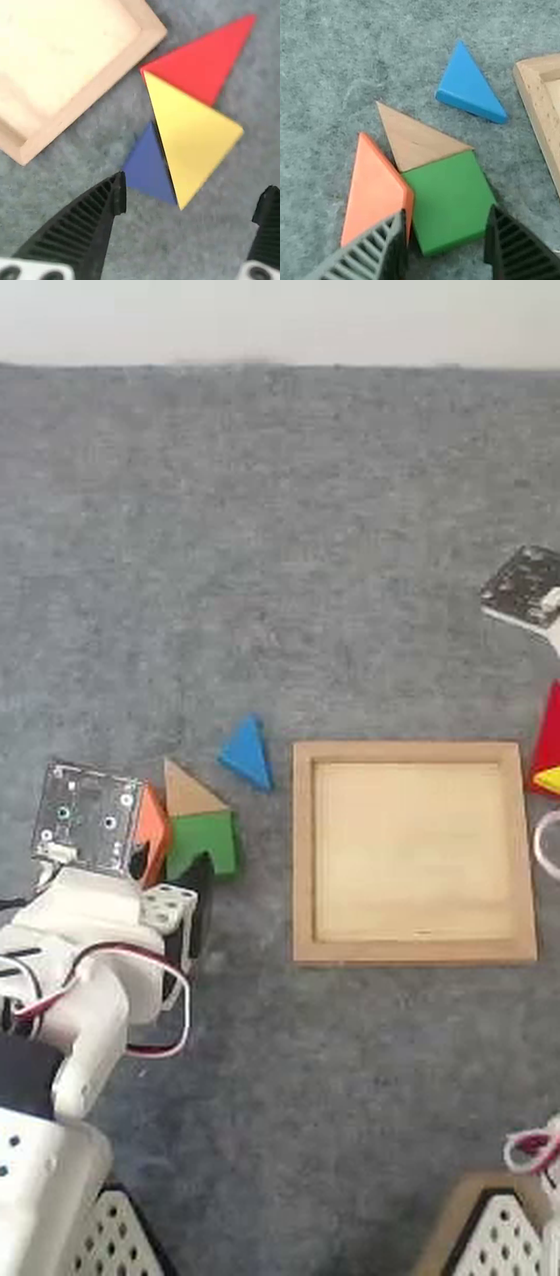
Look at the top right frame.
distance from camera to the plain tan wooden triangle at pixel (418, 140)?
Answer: 160 mm.
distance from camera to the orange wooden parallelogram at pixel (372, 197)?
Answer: 151 mm.
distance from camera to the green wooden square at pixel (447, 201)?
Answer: 153 mm.
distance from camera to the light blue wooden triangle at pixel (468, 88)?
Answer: 173 mm.
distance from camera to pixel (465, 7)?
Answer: 206 mm.
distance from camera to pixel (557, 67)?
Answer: 181 mm.
